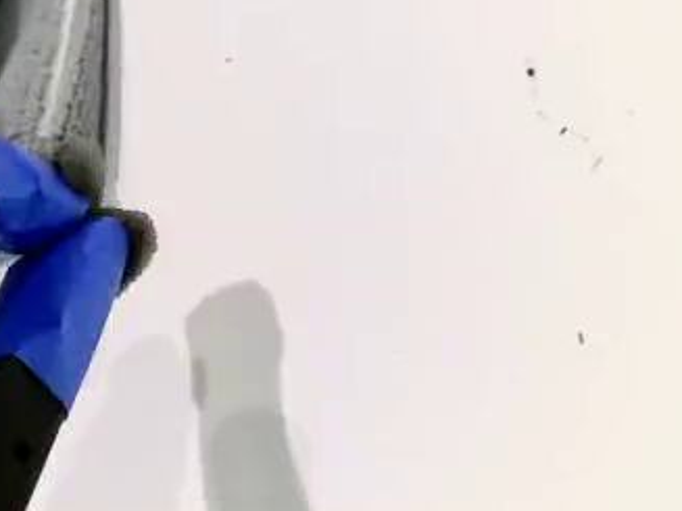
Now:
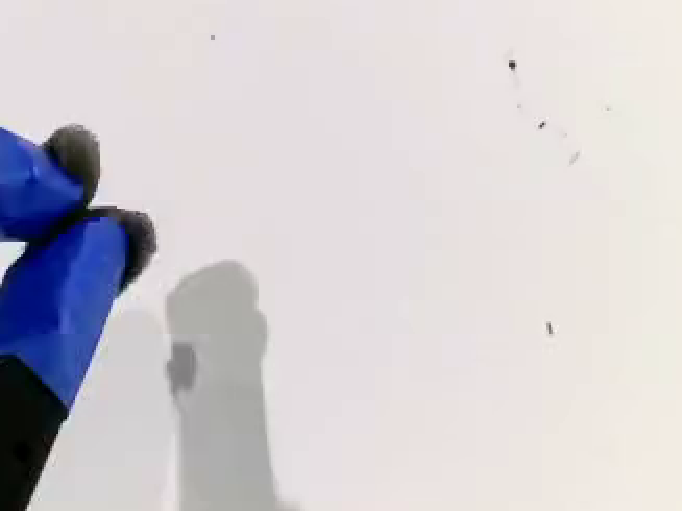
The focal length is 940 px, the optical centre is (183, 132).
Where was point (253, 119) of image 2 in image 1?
[271, 138]
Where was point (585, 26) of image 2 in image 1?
[600, 29]
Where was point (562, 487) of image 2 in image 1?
[595, 499]
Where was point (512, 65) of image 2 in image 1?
[530, 73]
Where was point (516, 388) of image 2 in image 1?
[544, 399]
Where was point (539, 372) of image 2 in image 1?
[567, 381]
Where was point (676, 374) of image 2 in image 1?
out of view
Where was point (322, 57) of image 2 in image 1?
[337, 73]
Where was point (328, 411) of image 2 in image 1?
[354, 430]
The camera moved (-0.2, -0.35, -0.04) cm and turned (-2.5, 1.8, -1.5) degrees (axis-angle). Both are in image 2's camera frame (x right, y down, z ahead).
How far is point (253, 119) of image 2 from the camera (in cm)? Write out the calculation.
Match in image 1: (271, 138)
Lens distortion: small
With the camera's turn undone = (271, 138) rotated by (2.5, -1.8, 1.5) degrees = (242, 99)
Disparity in y = 99 − 119 = -20 px
Pixels from centre = 99 − 132 = -33 px
Depth = (focal length × move down − pixels from centre × move ahead) / disparity = (940 × (-0.35) − (-33) × (-0.04)) / (-20) = (-329 − 1.32) / (-20) = -330.32 / (-20) = 16.5 cm
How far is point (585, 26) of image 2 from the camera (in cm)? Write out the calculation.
Match in image 1: (600, 29)
Lens distortion: small
With the camera's turn undone = (600, 29) rotated by (2.5, -1.8, 1.5) degrees = (570, -1)
Disparity in y = -1 − 26 = -27 px
Pixels from centre = -1 − 132 = -133 px
Depth = (focal length × move down − pixels from centre × move ahead) / disparity = (940 × (-0.35) − (-133) × (-0.04)) / (-27) = (-329 − 5.32) / (-27) = -334.32 / (-27) = 12.4 cm
